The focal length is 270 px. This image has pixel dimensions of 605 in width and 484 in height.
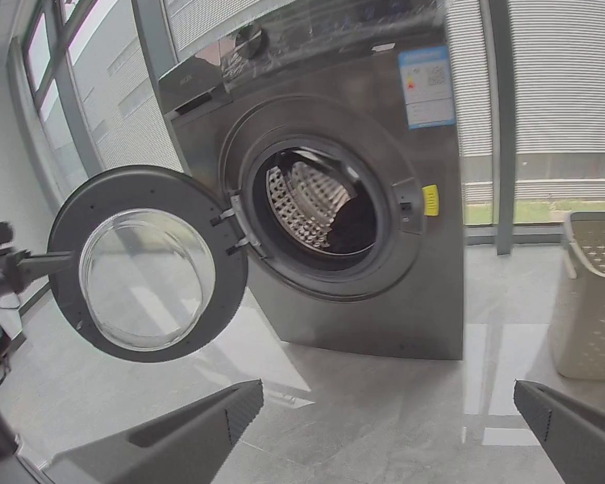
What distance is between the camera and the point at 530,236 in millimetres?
814

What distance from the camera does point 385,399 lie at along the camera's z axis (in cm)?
59.8

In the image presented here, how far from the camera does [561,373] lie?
0.408 metres

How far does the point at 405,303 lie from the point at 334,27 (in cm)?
52.7

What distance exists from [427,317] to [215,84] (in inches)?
25.04

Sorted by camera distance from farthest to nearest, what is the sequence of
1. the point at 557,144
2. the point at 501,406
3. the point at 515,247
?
the point at 515,247
the point at 557,144
the point at 501,406

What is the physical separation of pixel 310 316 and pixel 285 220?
27.1 centimetres

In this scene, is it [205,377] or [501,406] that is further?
[205,377]

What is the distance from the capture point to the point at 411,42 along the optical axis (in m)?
0.291

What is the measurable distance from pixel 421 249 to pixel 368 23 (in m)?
0.377

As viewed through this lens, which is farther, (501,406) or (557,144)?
(557,144)

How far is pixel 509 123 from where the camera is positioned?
0.624 meters

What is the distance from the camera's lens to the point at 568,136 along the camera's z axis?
602mm

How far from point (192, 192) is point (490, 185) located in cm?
96.8

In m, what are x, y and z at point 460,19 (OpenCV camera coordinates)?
(0.463, -0.752, 0.632)

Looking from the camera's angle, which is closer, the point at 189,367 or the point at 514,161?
the point at 514,161

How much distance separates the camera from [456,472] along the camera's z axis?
37.8 cm

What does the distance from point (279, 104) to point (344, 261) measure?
36.0cm

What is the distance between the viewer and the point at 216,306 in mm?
652

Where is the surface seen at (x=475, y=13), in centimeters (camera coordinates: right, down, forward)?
(50.1, -76.8, 59.3)

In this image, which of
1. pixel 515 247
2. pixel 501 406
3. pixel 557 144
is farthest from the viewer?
pixel 515 247

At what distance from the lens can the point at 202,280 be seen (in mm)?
617

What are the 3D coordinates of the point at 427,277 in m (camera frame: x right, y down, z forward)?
(0.240, 0.070, 0.484)
